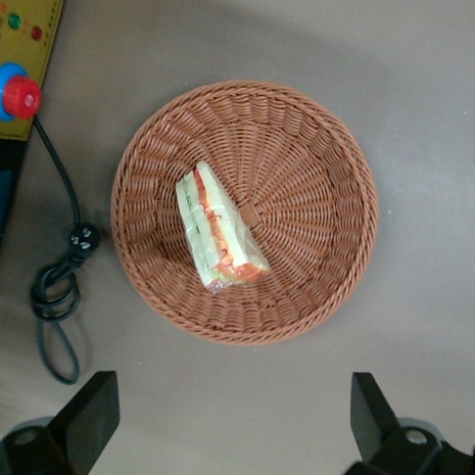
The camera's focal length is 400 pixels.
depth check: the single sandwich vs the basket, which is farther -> The basket, by depth.
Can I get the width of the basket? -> About 29.0 cm across.
